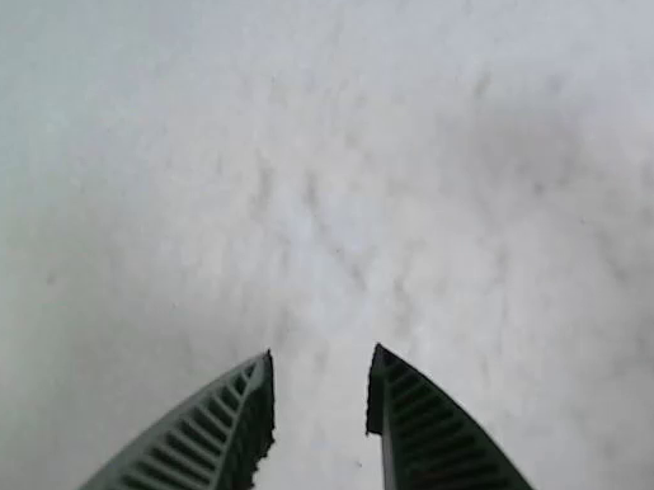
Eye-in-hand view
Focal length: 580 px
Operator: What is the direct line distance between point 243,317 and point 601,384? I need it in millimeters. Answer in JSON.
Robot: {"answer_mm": 106}
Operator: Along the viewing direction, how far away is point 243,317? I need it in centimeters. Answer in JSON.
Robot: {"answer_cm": 18.3}
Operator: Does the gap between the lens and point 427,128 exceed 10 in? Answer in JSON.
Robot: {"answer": false}
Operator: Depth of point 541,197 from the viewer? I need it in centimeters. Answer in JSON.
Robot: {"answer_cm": 18.3}
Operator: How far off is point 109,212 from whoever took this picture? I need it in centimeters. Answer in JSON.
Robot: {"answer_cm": 19.8}
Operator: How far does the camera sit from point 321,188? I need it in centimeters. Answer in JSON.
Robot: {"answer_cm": 19.2}
